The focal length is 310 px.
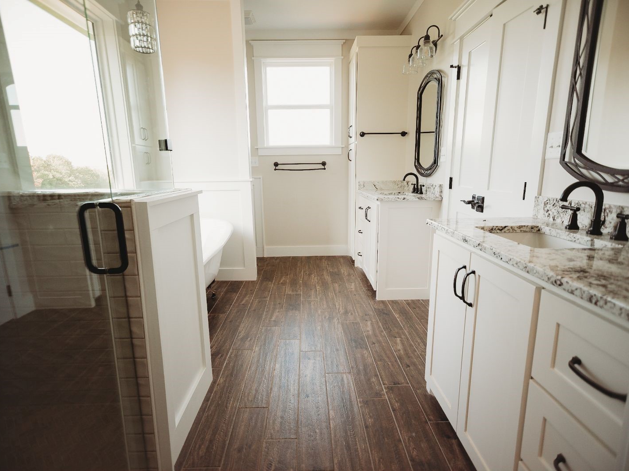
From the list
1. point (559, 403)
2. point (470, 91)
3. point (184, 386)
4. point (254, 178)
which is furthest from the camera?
point (254, 178)

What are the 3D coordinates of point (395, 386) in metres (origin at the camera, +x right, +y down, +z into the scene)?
(0.42, 0.78, 1.61)

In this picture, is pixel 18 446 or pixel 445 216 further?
pixel 445 216

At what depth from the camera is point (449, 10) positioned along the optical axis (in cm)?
233

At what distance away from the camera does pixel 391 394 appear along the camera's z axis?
1.55 m

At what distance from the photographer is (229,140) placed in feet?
9.90

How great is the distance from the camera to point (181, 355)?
1.23 metres

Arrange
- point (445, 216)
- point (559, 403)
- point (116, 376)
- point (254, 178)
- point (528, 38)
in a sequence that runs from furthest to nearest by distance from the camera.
point (254, 178)
point (445, 216)
point (528, 38)
point (116, 376)
point (559, 403)

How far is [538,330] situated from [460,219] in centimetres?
73

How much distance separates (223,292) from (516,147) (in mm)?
2507

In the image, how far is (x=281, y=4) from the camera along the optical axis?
2.96 m

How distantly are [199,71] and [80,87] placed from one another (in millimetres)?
2301

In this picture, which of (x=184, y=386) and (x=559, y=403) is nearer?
(x=559, y=403)

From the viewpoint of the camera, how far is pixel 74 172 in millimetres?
896

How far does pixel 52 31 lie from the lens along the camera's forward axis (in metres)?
0.84

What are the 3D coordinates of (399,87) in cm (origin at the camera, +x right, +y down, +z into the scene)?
(86, -149, 316)

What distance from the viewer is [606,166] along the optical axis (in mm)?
1127

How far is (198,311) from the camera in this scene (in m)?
1.44

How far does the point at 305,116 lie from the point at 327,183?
2.82 feet

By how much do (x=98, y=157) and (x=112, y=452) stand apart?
3.01ft

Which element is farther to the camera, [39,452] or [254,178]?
[254,178]

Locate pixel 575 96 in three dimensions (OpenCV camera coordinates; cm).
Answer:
(104, -56, 126)

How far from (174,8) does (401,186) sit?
8.86ft
